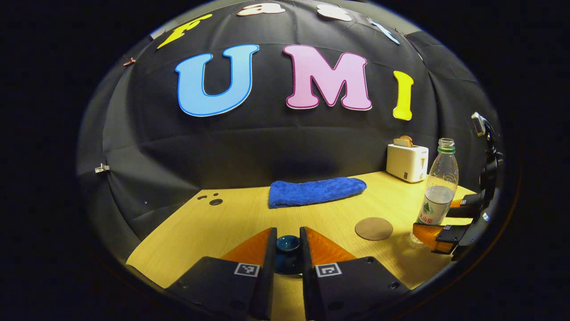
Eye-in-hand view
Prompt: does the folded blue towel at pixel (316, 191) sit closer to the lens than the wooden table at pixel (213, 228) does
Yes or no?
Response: no

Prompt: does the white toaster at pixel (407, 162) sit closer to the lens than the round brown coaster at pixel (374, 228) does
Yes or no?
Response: no

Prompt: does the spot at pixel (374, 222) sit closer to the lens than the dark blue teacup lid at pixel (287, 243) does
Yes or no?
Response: no

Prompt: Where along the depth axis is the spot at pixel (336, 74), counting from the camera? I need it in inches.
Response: Approximately 16.8 inches.

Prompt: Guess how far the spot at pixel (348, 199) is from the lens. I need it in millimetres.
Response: About 445 millimetres from the camera.

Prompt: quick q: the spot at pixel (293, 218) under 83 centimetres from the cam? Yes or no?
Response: yes

